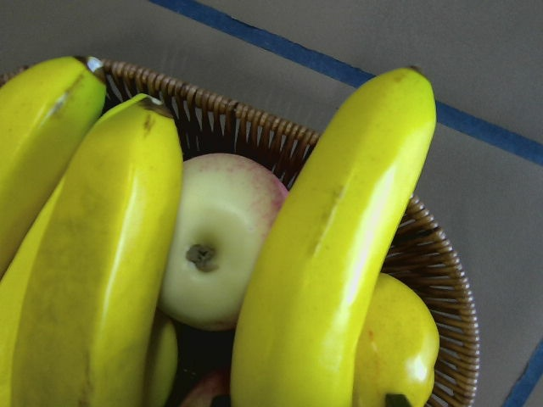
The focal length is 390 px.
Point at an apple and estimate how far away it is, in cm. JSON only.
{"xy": [232, 197], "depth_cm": 15.8}
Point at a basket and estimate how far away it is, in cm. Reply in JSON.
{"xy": [215, 123], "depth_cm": 19.2}
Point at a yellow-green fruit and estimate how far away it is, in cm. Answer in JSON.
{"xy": [399, 342], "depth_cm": 15.2}
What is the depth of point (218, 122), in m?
0.191
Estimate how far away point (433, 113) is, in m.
0.151
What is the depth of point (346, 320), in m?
0.127
